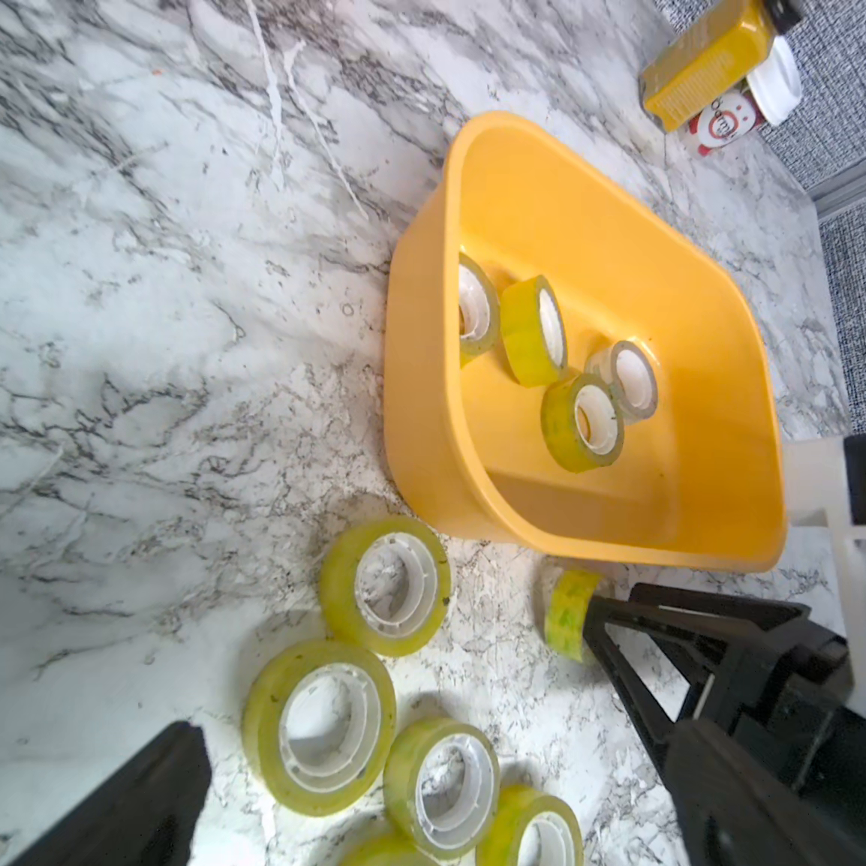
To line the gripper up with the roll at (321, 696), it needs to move 37 mm left.
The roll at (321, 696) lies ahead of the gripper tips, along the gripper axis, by 58 mm.
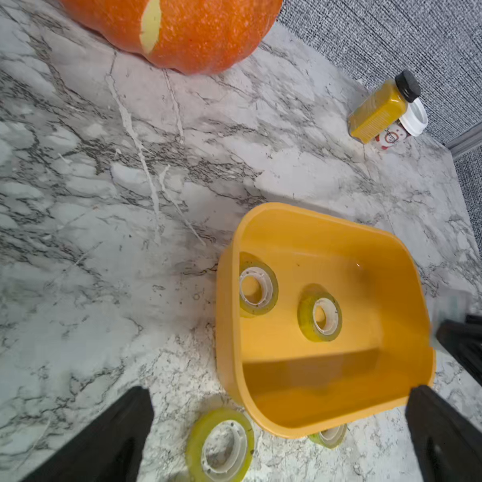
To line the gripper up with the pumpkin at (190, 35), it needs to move 67 mm left.
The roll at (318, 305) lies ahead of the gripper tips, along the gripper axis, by 162 mm.
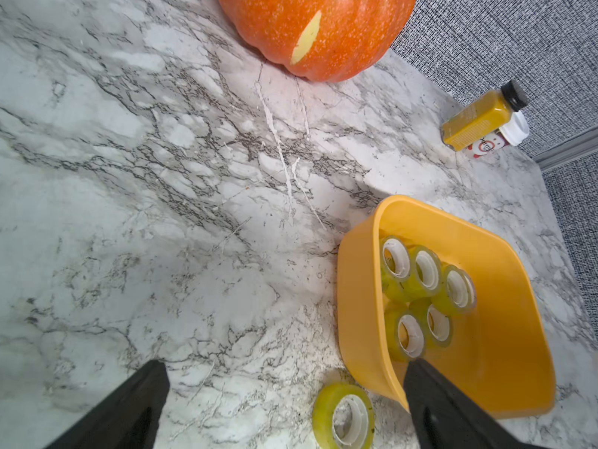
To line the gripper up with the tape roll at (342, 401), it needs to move 46 mm right.
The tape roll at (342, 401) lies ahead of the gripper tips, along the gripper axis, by 53 mm.
